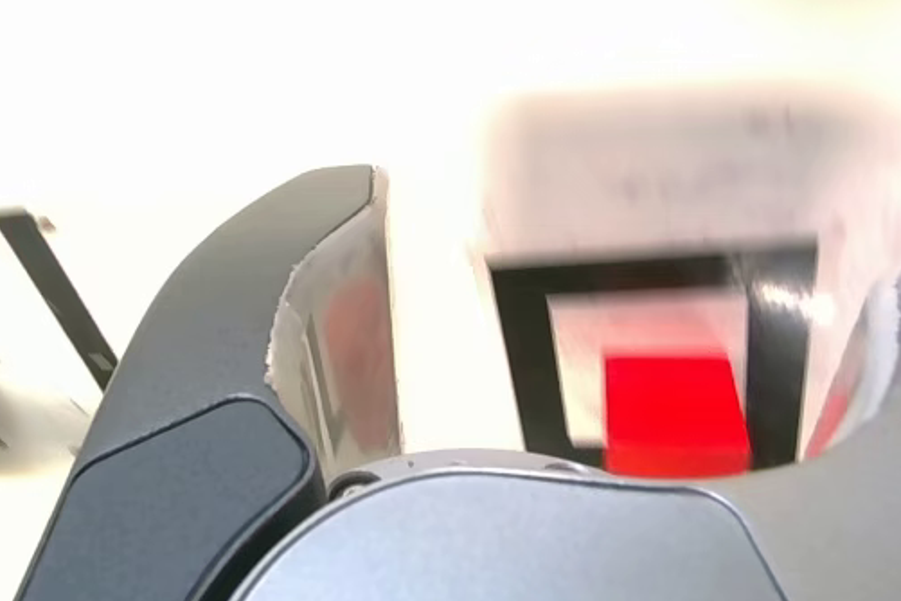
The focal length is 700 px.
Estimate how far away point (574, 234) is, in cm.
22.1
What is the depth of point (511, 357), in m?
0.26
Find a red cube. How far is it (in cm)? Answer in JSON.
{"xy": [671, 414], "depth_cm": 21.6}
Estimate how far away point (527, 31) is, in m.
0.19
